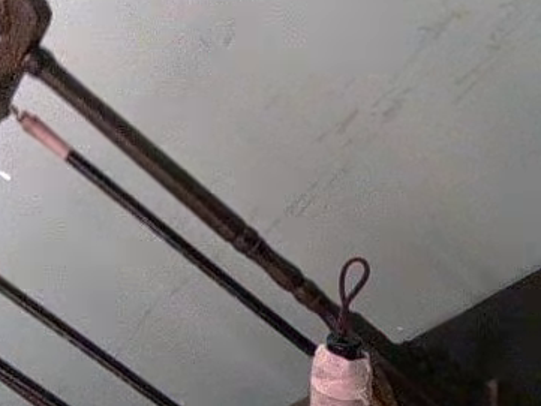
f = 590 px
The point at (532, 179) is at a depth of 15.6 inches.
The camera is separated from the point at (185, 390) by 25.8 inches.
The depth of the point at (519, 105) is 14.6 inches.
